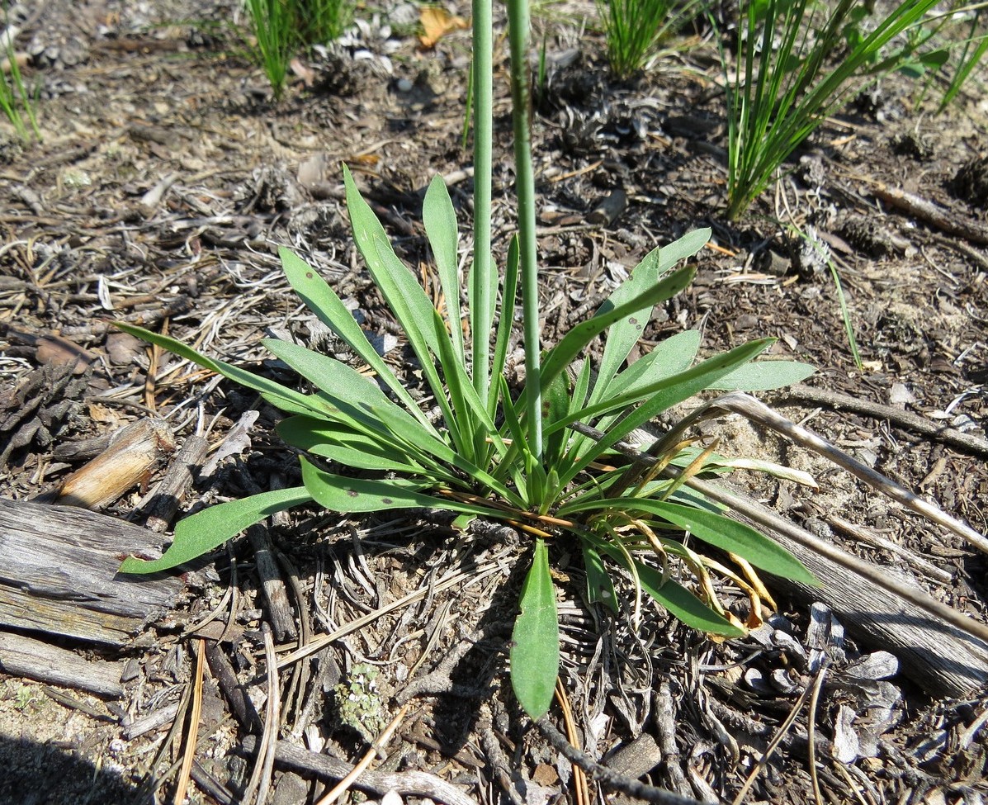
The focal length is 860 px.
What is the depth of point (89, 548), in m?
0.237
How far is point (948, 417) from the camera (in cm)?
29.9
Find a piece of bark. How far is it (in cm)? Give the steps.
Pixel: (119, 466)
Edge pixels: (65, 504), (169, 428)
Apparent size = sqrt((169 - 65)**2 + (504 - 428)**2) = 129 px
Physical size ~ 4.0 cm
Depth = focal length * physical size / apparent size = 860 * 4.0 / 129 = 26.7 cm
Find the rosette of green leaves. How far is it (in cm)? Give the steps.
Pixel: (498, 432)
Edge pixels: (123, 328), (809, 575)
Apparent size = sqrt((809 - 123)**2 + (575 - 328)**2) = 729 px
Physical size ~ 20.9 cm
Depth = focal length * physical size / apparent size = 860 * 20.9 / 729 = 24.7 cm
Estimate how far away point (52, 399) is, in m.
0.283
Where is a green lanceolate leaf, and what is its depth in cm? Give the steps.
Pixel: (236, 373)
Edge pixels: (114, 322), (331, 415)
Apparent size = sqrt((331 - 114)**2 + (415 - 322)**2) = 236 px
Physical size ~ 6.6 cm
Depth = focal length * physical size / apparent size = 860 * 6.6 / 236 = 24.1 cm
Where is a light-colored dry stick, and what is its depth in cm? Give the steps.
Pixel: (380, 613)
Edge pixels: (277, 662), (495, 565)
Apparent size = sqrt((495 - 277)**2 + (662 - 565)**2) = 239 px
Physical size ~ 6.6 cm
Depth = focal length * physical size / apparent size = 860 * 6.6 / 239 = 23.7 cm
